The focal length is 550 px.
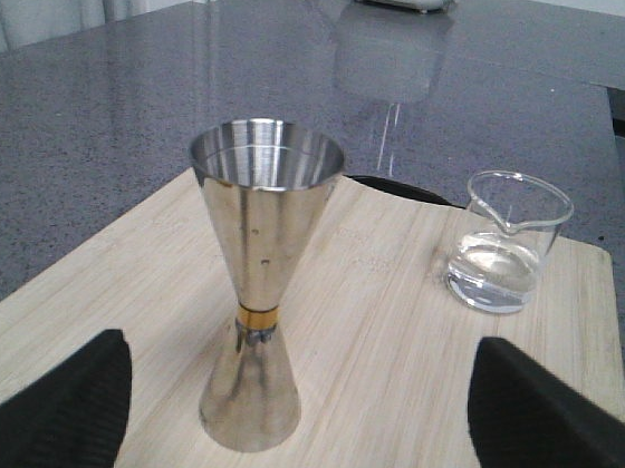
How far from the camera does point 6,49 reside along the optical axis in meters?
0.573

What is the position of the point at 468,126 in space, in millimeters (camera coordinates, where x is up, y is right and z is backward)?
(107, 155, -547)

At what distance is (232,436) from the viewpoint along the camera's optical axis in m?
0.213

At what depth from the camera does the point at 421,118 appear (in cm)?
54.9

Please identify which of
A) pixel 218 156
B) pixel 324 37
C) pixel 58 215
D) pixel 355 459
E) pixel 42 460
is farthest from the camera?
pixel 324 37

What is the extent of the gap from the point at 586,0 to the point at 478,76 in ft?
2.138

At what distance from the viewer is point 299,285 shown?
29.1 cm

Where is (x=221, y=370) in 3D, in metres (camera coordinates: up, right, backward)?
(-0.052, -0.035, -0.212)

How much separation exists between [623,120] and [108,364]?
0.780 metres

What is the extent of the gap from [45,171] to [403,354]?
27.6cm

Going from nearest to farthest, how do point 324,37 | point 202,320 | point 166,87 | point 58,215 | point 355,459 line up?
point 355,459 → point 202,320 → point 58,215 → point 166,87 → point 324,37

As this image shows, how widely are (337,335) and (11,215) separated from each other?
0.701 ft

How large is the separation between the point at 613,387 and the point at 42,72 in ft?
1.726

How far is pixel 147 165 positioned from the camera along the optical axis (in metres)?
0.404

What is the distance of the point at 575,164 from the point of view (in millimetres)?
500

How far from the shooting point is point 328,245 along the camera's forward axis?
1.061ft

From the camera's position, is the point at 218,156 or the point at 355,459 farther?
the point at 355,459

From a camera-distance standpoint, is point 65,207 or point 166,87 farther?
point 166,87

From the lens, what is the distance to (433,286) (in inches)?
12.03

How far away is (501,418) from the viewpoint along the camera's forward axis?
0.331 feet

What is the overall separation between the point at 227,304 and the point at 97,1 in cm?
60.1

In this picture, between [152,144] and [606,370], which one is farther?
[152,144]

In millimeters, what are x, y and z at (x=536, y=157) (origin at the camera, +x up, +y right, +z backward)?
(69, 203, -502)
